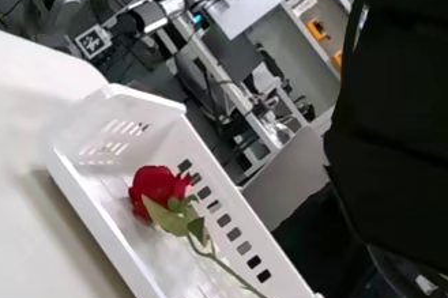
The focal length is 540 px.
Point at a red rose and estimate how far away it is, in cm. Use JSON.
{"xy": [154, 184], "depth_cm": 66.1}
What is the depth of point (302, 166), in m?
1.700
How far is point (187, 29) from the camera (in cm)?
282.0
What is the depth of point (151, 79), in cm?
441.9
